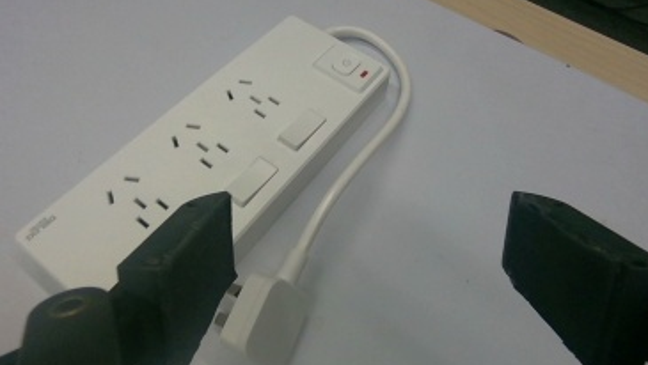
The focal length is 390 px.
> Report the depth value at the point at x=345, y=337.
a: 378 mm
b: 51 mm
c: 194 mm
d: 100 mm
c
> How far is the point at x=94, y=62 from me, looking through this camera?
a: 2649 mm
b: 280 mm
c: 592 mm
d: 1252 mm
b
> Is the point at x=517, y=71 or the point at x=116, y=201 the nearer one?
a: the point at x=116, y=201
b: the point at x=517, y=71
a
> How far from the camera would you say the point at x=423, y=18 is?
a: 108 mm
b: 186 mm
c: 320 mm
c
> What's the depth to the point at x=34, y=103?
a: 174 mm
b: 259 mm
b
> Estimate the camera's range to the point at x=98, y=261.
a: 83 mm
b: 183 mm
b
